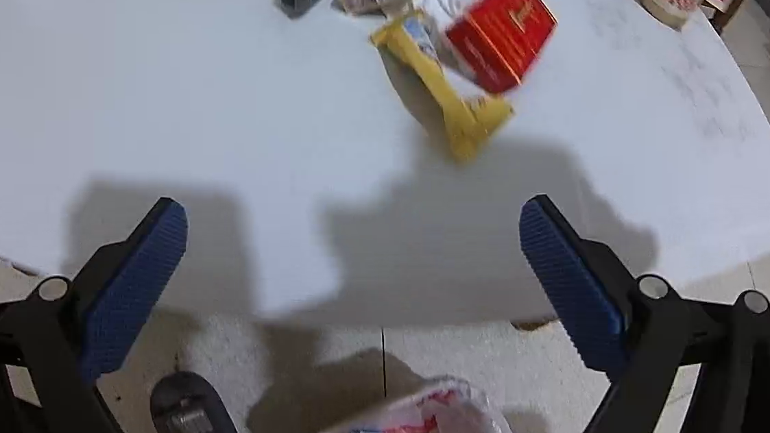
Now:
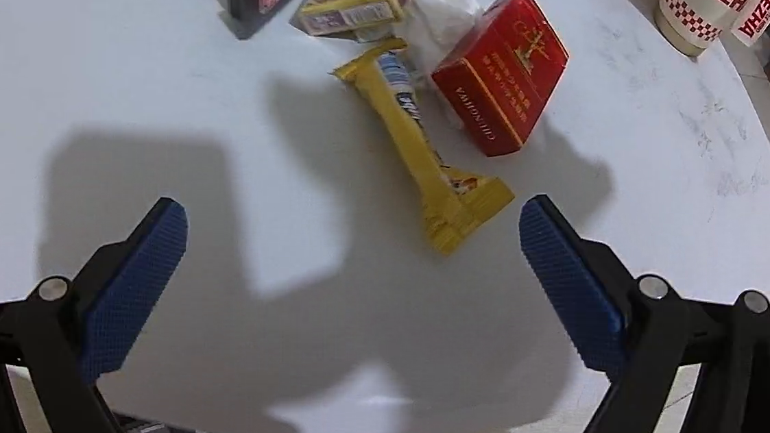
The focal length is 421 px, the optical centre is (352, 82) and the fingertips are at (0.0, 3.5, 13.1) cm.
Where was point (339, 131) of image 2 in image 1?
[376, 81]
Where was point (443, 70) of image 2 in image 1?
[454, 27]
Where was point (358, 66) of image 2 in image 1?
[388, 32]
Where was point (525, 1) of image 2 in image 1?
out of view
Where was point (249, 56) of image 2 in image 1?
[300, 32]
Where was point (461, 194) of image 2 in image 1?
[474, 111]
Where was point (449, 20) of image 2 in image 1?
out of view
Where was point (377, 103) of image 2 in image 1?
[405, 54]
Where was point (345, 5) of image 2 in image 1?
out of view
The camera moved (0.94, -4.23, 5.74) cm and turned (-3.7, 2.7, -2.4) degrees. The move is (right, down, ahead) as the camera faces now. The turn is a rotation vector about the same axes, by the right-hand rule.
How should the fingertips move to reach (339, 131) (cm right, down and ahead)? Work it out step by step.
Same point in image 1: (376, 81)
Lens distortion: small
Corrected for the turn = (376, 81) rotated by (3.7, -2.7, 2.4) degrees = (357, 54)
Disparity in y = 54 − 131 = -77 px
Pixels from centre = 54 − 82 = -28 px
Depth = (focal length × move down − pixels from centre × move ahead) / disparity = (421 × (-4.23) − (-28) × 5.74) / (-77) = (-1780.83 − (-160.72)) / (-77) = -1620.11 / (-77) = 21.0 cm
Right of the camera = (x − centre x) × depth / focal length = (339 − 352) × 21.0 / 421 = -0.6 cm
Down from the camera = (y − centre y) × depth / focal length = (131 − 82) × 21.0 / 421 = 2.4 cm
From the fingertips = (right, down, depth) − fingertips = (-0.6, 2.4, 21.0) − (0.0, 3.5, 13.1) = (-0.6, -1.1, 7.9) cm
Would the fingertips close on that exact spot? no
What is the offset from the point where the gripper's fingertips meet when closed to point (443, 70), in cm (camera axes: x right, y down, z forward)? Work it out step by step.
Same point in image 1: (454, 27)
Lens distortion: small
Corrected for the turn = (454, 27) rotated by (3.7, -2.7, 2.4) degrees = (437, 4)
Disparity in y = 4 − 70 = -66 px
Pixels from centre = 4 − 82 = -78 px
Depth = (focal length × move down − pixels from centre × move ahead) / disparity = (421 × (-4.23) − (-78) × 5.74) / (-66) = (-1780.83 − (-447.72)) / (-66) = -1333.11 / (-66) = 20.2 cm
Right of the camera = (x − centre x) × depth / focal length = (443 − 352) × 20.2 / 421 = 4.4 cm
Down from the camera = (y − centre y) × depth / focal length = (70 − 82) × 20.2 / 421 = -0.6 cm
From the fingertips = (right, down, depth) − fingertips = (4.4, -0.6, 20.2) − (0.0, 3.5, 13.1) = (4.4, -4.1, 7.1) cm
Would the fingertips close on that exact spot? no
